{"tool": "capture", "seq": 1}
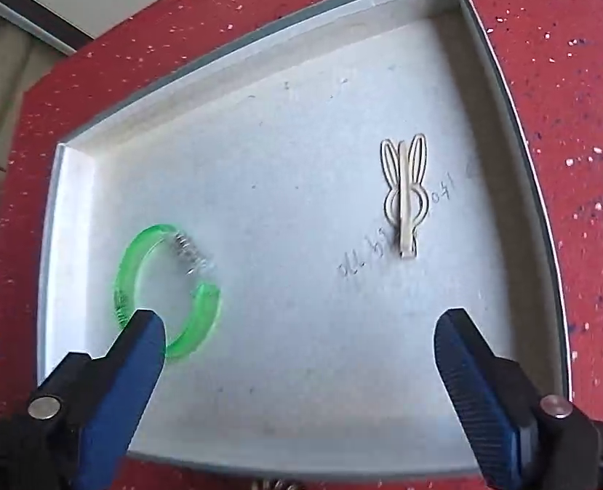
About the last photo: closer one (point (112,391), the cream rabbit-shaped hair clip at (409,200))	Point (112,391).
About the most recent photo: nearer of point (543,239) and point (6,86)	Point (543,239).
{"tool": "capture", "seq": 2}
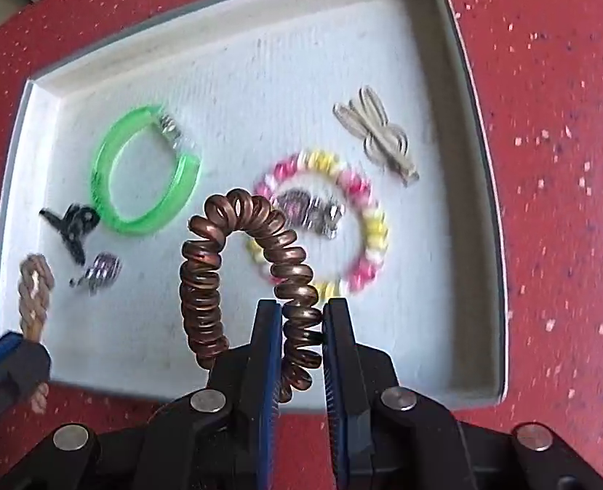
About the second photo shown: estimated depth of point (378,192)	19.8 cm.
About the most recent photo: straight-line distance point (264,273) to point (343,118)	8.3 cm.
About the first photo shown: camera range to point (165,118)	27.1 cm.
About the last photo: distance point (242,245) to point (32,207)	17.1 cm.
